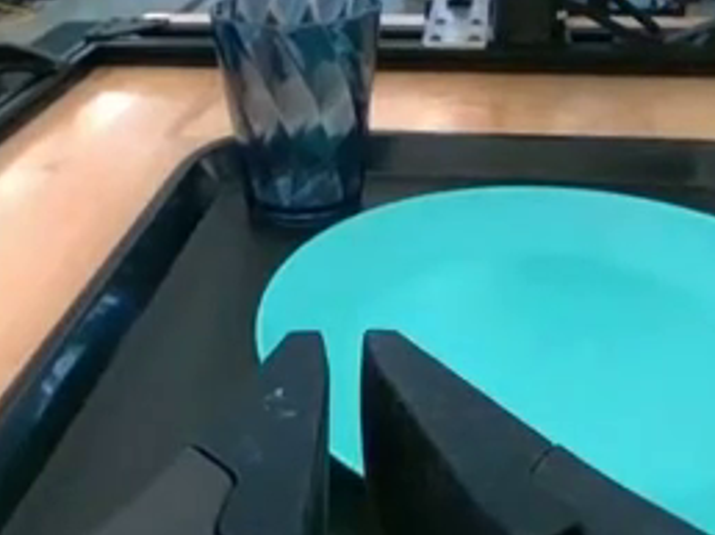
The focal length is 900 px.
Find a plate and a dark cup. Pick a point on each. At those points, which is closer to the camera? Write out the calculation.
Plate: at (655, 334), depth ≈ 38.6 cm
Dark cup: at (297, 34), depth ≈ 45.4 cm
Comparison: 38.6 < 45.4
Closer to the camera: plate
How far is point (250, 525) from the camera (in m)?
0.061
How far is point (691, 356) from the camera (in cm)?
37.0
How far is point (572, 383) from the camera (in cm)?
36.0
